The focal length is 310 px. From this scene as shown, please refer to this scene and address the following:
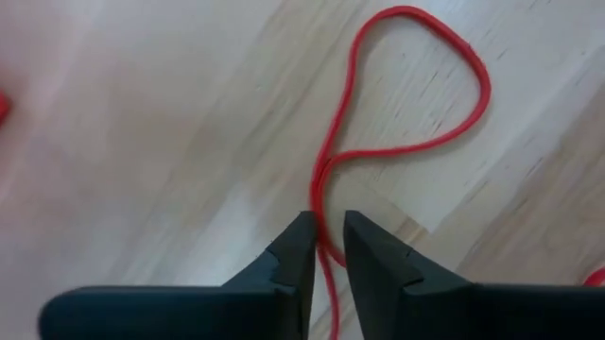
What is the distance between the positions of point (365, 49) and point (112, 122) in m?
0.086

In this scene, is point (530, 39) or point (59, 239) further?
point (59, 239)

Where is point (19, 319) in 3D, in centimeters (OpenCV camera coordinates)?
(-11.4, 5.9, 12.1)

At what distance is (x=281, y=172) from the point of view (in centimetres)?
10.4

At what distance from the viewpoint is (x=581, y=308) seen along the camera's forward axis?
3.5 centimetres

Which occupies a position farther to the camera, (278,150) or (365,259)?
(278,150)

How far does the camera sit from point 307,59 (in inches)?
3.76

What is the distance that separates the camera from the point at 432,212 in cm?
10.5

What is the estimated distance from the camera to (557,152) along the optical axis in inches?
3.89

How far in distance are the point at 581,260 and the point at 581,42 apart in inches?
2.88

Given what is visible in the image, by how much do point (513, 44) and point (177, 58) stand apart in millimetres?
104

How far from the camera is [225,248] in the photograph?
111mm

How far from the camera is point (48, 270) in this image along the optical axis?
11.6 cm

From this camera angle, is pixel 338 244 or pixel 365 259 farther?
pixel 338 244

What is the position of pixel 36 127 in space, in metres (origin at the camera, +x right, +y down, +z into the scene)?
(-0.092, -0.015, 0.103)

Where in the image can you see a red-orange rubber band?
(415, 85)

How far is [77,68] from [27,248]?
7.1 cm

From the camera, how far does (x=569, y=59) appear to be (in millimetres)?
93
